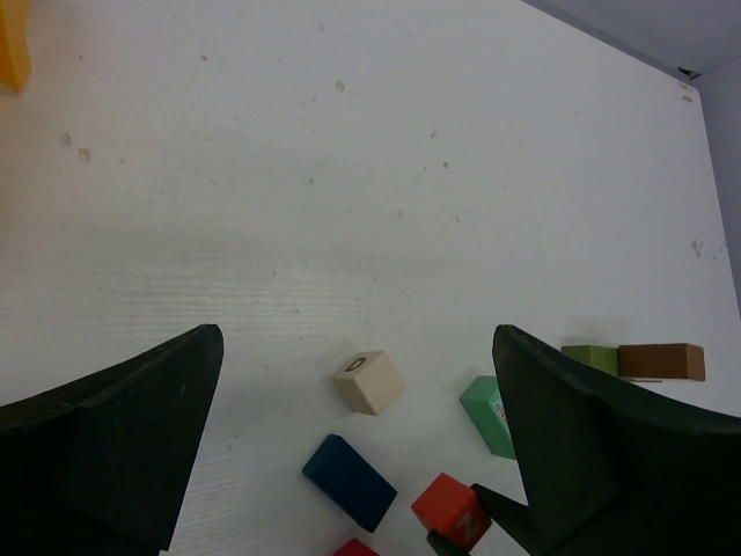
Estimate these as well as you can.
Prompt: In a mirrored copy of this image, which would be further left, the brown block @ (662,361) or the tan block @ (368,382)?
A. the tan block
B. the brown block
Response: B. the brown block

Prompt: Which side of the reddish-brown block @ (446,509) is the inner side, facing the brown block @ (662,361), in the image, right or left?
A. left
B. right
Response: B. right

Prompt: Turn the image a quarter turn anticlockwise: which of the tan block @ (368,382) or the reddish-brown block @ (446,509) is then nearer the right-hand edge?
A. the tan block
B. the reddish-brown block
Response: B. the reddish-brown block

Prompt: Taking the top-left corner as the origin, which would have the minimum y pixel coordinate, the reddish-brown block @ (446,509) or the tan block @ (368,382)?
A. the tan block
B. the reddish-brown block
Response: A. the tan block

